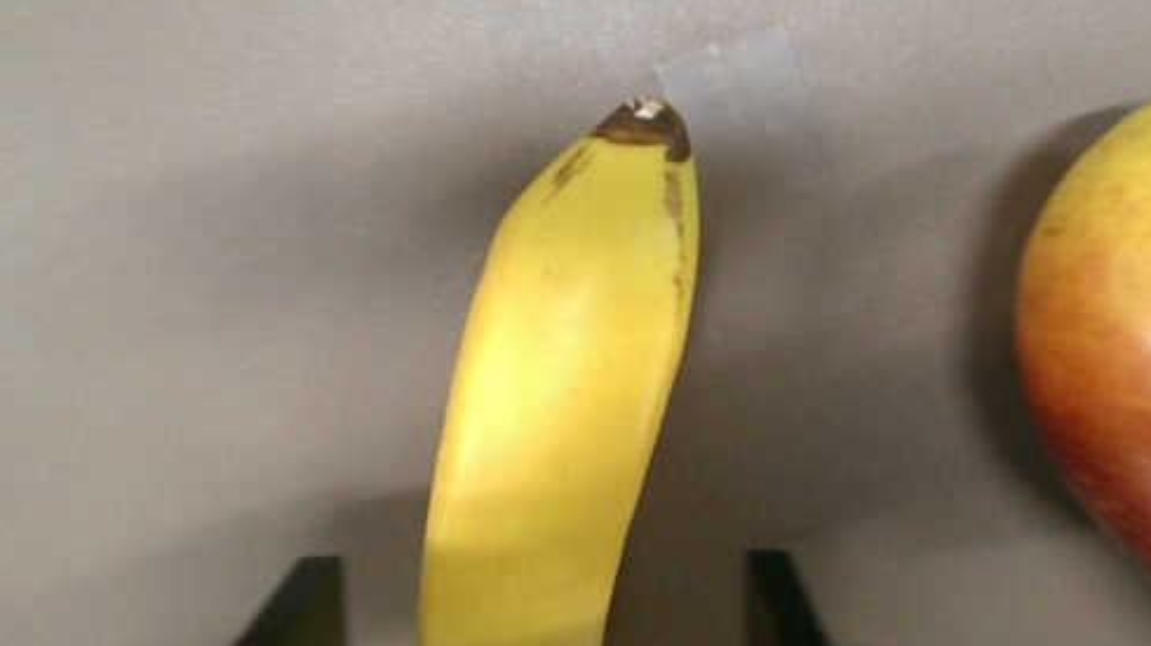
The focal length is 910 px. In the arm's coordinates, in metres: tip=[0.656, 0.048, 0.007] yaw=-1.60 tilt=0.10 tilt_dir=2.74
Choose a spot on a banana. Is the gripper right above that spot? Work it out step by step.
Banana: at (550, 496)
Where the gripper would land: (546, 591)
Error right in the picture ≈ 0.003 m
Error up in the picture ≈ 0.029 m
Picture right, in the arm's axes = (cos(yaw), sin(yaw)) = (cos(-1.60), sin(-1.60)) = (-0.029, -1.000)
Picture up, in the arm's axes = (-sin(yaw), cos(yaw)) = (1.000, -0.029)
Move = error right · picture right + error up · picture up = 0.003 · (-0.029, -1.000) + 0.029 · (1.000, -0.029) = (0.029, -0.004) m
Target = tip + move = (0.656, 0.048) + (0.029, -0.004) = (0.685, 0.044) m
Distance to move = √(0.029² + (-0.004)²) = 0.029 m
Lined up (within 0.02 m)? 0.029 ≥ 0.02, so no
